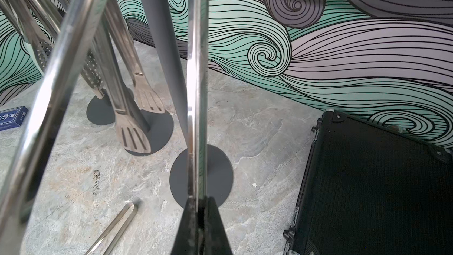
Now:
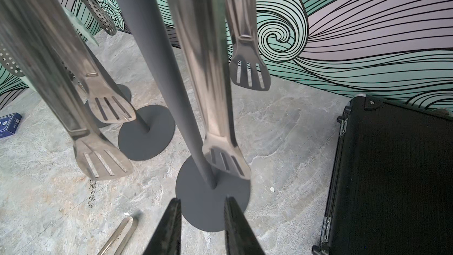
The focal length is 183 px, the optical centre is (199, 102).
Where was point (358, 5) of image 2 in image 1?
[329, 37]
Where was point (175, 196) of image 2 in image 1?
[169, 188]
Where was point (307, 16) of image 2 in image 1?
[291, 41]
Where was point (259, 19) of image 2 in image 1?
[251, 39]
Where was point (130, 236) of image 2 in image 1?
[131, 220]
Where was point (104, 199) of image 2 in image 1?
[108, 188]
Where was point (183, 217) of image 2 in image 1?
[178, 205]
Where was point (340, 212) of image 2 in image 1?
[305, 204]
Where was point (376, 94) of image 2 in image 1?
[344, 110]
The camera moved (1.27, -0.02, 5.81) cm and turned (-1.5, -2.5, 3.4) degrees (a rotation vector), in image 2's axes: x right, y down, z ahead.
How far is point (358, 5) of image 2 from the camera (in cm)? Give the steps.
In image 1: (329, 37)
Lens distortion: small, but non-square pixels can throw off triangulation
Depth by eye ≈ 31.2 cm
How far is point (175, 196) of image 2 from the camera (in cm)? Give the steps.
In image 1: (169, 188)
Lens distortion: small, but non-square pixels can throw off triangulation
Depth by eye ≈ 34.9 cm
